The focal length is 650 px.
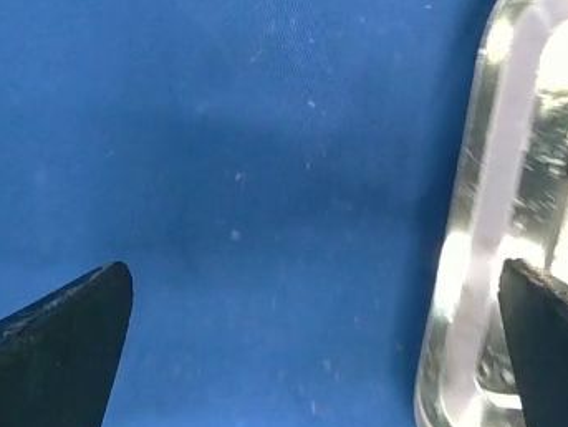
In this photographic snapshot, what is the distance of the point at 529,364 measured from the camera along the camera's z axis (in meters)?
0.124

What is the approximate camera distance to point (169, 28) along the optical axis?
16.5 centimetres

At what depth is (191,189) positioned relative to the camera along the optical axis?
178 mm

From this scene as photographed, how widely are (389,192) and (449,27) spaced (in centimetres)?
4.8

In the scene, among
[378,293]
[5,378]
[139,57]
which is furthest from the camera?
[378,293]

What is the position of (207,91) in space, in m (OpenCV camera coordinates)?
(-0.020, -0.032, 0.170)

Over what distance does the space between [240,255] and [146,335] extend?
36mm

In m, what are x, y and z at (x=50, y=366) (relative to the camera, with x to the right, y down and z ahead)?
(-0.038, 0.025, 0.113)

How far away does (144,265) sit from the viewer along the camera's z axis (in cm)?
18.5

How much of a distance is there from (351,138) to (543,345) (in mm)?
80

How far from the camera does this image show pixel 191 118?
0.565ft

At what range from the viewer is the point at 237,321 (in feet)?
0.628

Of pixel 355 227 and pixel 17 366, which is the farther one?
pixel 355 227

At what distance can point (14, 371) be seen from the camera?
0.101 metres

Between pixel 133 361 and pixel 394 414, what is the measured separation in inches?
3.18

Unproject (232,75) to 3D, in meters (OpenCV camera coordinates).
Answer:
(-0.013, -0.036, 0.169)

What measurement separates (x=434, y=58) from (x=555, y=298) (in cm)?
8.1

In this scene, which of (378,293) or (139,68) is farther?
(378,293)

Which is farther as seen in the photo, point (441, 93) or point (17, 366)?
point (441, 93)

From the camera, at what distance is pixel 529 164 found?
17.8 cm

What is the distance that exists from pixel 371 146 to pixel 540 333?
75 mm

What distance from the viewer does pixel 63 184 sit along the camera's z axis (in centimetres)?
17.7

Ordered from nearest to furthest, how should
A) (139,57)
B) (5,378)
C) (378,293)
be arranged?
(5,378), (139,57), (378,293)
